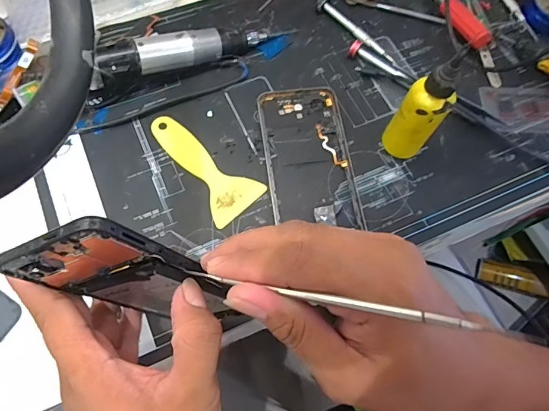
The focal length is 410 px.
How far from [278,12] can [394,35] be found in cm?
12.5

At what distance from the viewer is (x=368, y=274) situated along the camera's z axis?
0.18 metres

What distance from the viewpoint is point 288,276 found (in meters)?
0.18

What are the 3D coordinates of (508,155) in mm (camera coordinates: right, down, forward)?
(217, -47, 400)

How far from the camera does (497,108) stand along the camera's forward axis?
0.42m

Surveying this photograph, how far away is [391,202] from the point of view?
373 mm

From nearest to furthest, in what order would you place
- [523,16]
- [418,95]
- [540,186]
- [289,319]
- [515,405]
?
[289,319] < [515,405] < [418,95] < [540,186] < [523,16]

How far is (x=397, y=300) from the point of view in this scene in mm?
171

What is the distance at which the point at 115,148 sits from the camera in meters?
0.37

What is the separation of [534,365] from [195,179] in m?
0.28

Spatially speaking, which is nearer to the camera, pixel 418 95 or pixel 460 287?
pixel 418 95

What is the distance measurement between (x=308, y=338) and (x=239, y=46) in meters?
0.32

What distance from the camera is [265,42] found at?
0.43m

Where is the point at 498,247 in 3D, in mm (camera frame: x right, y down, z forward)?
(559, 105, 1075)

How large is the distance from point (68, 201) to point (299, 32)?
0.945 ft

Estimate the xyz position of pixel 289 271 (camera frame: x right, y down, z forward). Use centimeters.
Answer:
(0.6, 2.9, 18.1)

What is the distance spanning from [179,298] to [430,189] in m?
0.26

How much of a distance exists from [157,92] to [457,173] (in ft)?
0.97

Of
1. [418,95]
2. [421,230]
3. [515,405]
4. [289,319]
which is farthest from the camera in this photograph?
[421,230]

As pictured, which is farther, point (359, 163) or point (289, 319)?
point (359, 163)

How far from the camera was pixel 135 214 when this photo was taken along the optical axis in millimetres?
350

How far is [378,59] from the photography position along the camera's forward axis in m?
0.42

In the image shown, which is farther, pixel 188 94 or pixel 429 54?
pixel 429 54
